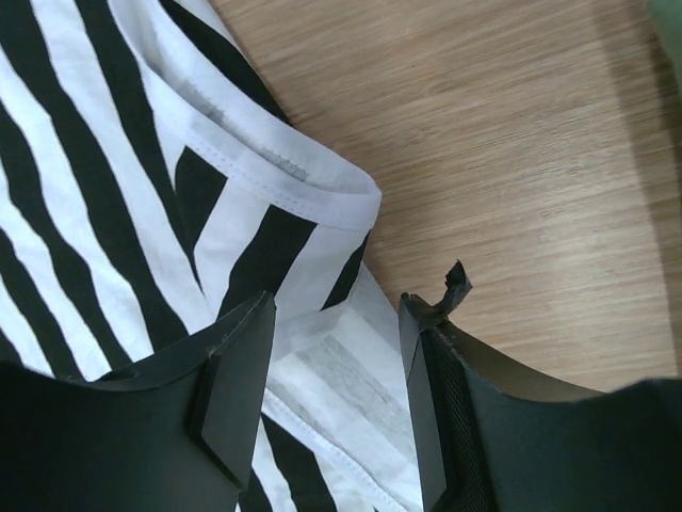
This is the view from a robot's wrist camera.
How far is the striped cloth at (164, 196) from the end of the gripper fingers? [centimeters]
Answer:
9.1 centimetres
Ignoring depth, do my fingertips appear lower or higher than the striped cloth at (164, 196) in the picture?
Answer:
lower
